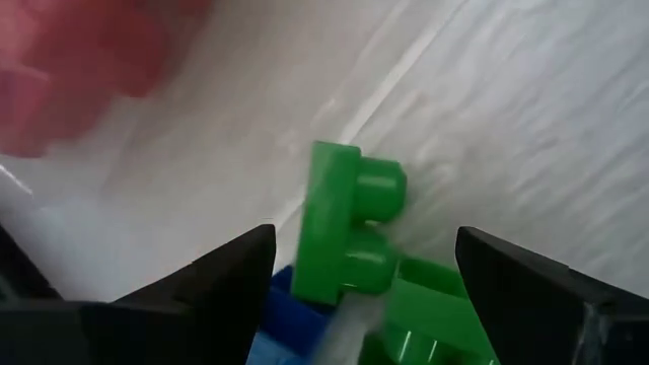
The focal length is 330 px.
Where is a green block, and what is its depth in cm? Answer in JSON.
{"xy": [348, 258], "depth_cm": 12.4}
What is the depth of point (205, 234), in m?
0.168
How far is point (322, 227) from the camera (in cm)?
12.3
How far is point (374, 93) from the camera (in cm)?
15.3
